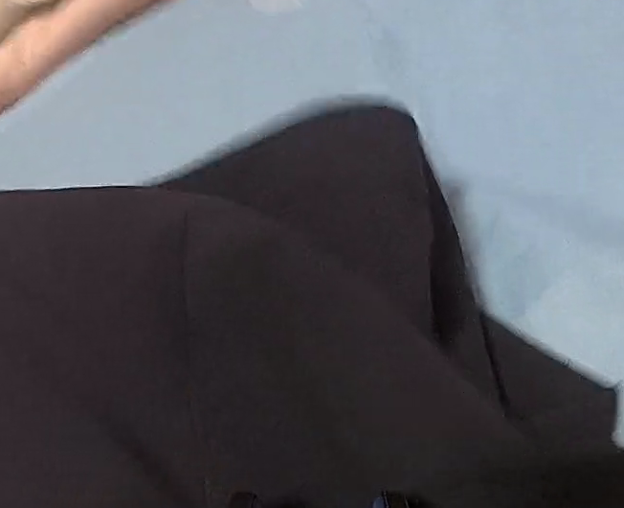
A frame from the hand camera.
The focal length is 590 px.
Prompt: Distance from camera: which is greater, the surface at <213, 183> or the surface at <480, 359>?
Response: The surface at <213, 183>

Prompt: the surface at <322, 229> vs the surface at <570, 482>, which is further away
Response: The surface at <322, 229>

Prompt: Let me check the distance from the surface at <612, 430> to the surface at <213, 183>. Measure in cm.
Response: 16.8 centimetres

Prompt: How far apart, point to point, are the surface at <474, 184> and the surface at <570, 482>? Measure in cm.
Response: 11.3 centimetres

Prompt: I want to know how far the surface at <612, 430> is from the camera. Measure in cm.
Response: 12.1 centimetres

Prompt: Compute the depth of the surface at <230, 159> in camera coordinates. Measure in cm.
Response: 23.7 centimetres

